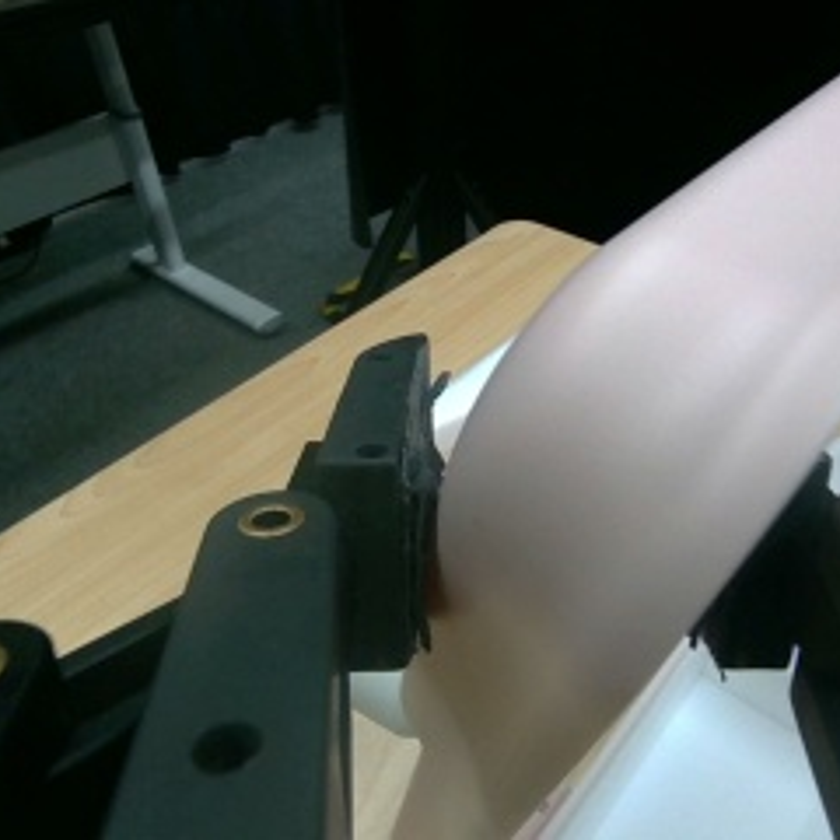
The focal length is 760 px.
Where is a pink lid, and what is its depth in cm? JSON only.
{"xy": [726, 351], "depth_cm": 7.2}
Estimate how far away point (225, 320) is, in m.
1.671
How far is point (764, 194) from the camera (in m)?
0.082
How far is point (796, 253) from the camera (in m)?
0.077
